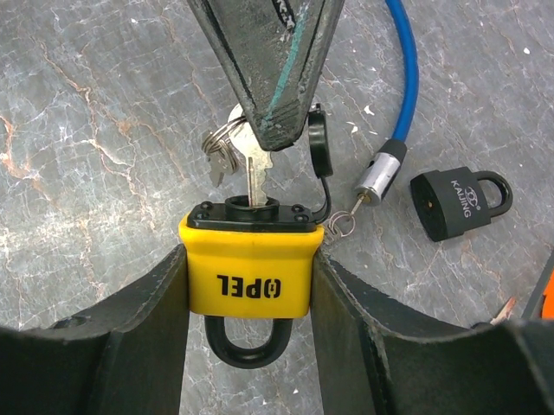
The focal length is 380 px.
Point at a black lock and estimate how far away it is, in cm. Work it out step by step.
Pixel: (454, 211)
Edge pixels: (455, 168), (471, 228)
Size in pixels = √((471 − 455)² + (228 − 168)²) = 62 px
Physical size ≈ 5.2 cm
Depth = focal length × physical size / size in pixels = 380 × 5.2 / 62 = 31.9 cm
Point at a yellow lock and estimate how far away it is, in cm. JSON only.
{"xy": [250, 267], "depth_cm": 12.5}
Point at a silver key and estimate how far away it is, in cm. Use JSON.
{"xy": [258, 159], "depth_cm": 12.6}
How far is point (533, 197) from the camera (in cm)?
34.3
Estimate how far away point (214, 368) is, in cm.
26.6
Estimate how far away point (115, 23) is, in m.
0.331
